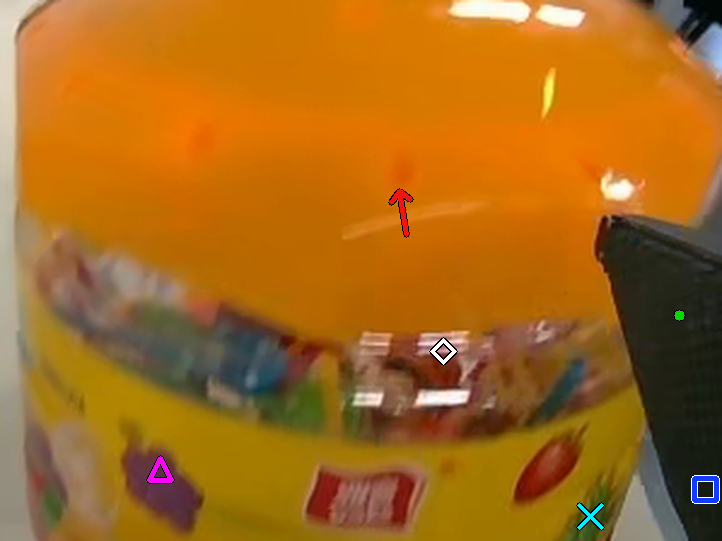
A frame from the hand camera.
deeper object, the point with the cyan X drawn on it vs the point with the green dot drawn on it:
the point with the cyan X drawn on it
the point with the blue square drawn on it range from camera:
3.4 in
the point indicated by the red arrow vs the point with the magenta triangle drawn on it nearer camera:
the point indicated by the red arrow
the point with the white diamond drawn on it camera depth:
5.1 in
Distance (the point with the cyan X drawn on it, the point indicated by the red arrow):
2.7 in
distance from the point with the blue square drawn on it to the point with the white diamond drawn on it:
1.9 in
